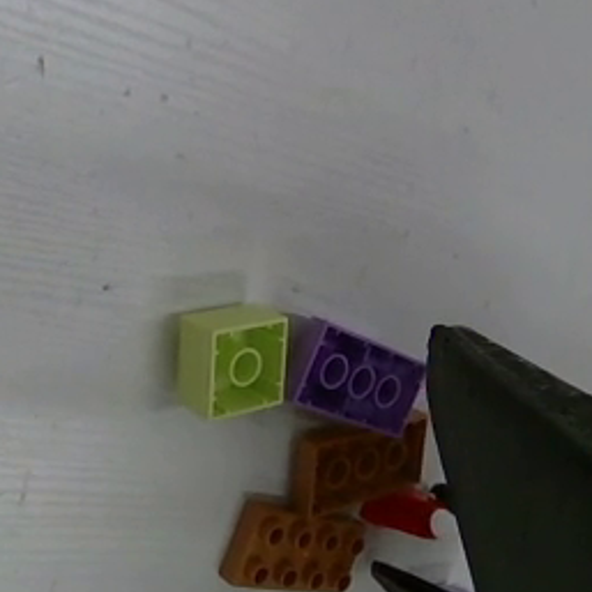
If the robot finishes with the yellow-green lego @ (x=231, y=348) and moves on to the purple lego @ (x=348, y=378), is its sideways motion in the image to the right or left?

right

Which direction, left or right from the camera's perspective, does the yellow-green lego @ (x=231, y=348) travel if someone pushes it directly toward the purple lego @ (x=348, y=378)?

right

